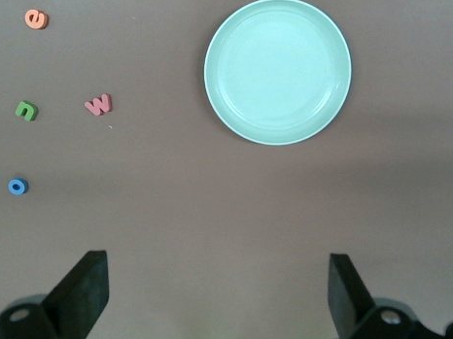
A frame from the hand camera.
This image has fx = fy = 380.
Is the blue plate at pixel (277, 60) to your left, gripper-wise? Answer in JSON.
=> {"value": false}
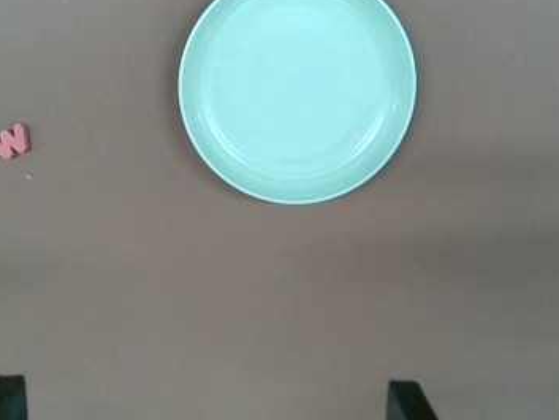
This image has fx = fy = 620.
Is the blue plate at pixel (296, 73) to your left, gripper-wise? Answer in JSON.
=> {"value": false}
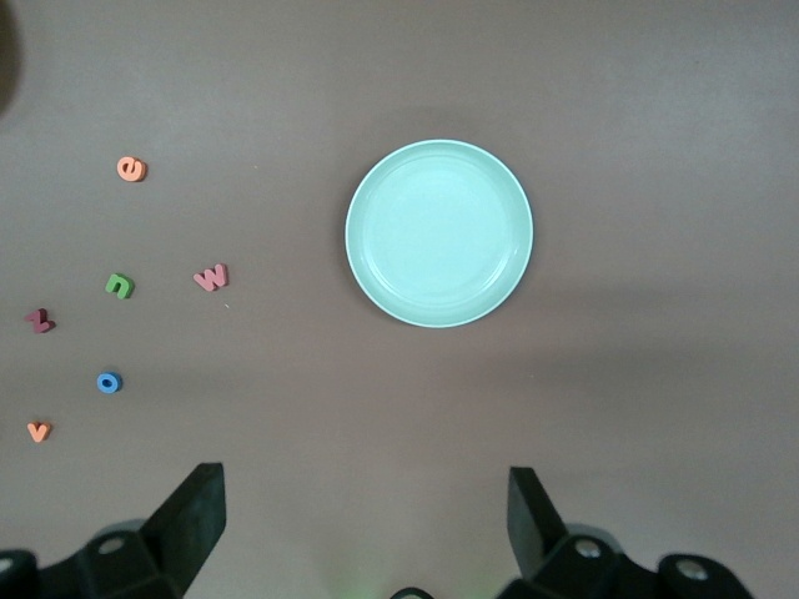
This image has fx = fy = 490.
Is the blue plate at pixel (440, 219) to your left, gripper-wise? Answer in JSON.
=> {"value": false}
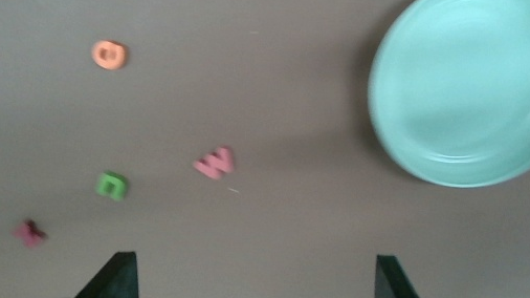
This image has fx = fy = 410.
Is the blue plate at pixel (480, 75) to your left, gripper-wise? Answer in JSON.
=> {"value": false}
